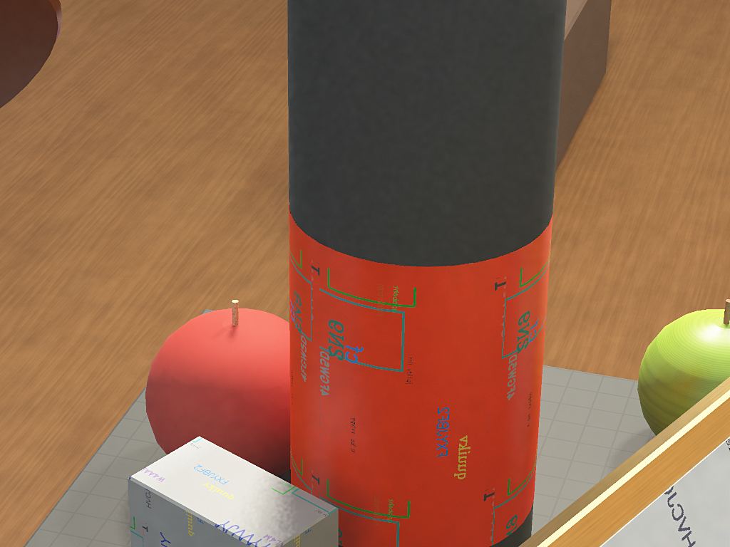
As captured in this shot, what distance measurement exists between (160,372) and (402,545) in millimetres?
138

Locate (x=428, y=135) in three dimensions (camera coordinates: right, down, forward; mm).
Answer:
(19, -42, 585)

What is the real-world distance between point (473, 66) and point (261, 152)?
2.231 metres

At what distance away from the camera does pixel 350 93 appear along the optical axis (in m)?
0.586

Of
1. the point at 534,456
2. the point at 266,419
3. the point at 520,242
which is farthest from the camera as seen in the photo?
the point at 266,419

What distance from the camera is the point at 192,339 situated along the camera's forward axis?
74.4 centimetres

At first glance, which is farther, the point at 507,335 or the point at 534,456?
the point at 534,456

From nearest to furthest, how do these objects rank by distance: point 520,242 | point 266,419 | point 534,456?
point 520,242 → point 534,456 → point 266,419

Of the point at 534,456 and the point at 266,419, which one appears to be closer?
the point at 534,456

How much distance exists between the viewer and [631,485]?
437mm

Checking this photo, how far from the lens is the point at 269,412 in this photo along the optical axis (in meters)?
0.732

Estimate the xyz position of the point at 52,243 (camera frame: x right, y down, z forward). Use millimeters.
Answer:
(-411, -39, 2541)

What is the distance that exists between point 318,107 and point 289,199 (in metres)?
0.050

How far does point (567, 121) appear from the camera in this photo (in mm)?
2770

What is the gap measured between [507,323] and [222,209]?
2.024 meters

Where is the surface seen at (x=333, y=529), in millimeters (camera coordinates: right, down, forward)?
(-11, 85, 641)

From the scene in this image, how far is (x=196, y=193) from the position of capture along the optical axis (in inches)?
105.37

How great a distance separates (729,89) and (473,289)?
8.136ft

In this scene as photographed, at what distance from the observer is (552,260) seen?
8.261ft

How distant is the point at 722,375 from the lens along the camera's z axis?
2.463 ft

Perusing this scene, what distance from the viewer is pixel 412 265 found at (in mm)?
606

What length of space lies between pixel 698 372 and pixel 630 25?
255.8 centimetres
